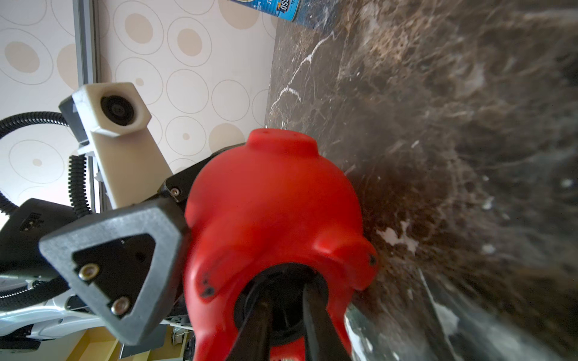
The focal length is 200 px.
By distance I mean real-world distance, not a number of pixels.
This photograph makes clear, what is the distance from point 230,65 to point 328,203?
58.2 centimetres

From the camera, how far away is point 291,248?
0.262 feet

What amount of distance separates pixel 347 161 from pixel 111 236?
138 mm

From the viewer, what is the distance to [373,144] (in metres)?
0.122

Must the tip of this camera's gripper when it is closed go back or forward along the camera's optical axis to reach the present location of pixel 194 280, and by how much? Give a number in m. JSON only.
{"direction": "back", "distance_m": 0.021}

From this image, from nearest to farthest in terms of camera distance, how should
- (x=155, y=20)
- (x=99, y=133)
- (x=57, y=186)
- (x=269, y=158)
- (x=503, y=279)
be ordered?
(x=503, y=279) → (x=269, y=158) → (x=99, y=133) → (x=155, y=20) → (x=57, y=186)

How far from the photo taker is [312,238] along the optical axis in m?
0.082

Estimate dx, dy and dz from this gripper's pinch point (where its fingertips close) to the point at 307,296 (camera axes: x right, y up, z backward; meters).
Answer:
(0.008, 0.006, 0.013)

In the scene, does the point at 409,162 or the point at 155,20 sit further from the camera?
the point at 155,20

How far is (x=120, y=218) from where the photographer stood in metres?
0.083

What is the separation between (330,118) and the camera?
0.590ft

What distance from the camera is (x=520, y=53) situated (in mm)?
62

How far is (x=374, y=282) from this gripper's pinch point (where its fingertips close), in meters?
0.050

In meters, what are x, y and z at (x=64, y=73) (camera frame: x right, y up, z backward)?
(-0.516, 0.230, -0.467)

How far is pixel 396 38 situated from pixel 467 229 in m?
0.098

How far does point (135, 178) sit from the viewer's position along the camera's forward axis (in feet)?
0.496

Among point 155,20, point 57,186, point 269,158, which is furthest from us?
point 57,186

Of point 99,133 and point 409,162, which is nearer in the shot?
point 409,162

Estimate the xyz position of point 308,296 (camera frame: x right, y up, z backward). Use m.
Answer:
(0.008, -0.044, -0.082)

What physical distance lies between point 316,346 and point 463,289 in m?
0.055

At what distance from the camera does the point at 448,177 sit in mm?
79

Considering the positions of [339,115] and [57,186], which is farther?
[57,186]

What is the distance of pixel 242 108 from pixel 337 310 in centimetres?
57.4

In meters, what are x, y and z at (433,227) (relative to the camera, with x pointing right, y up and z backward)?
(0.060, -0.018, -0.083)

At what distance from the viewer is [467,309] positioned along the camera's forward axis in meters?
0.069

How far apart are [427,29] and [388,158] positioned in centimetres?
5.8

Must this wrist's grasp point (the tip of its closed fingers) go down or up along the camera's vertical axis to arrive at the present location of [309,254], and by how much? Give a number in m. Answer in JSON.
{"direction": "up", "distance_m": 0.023}
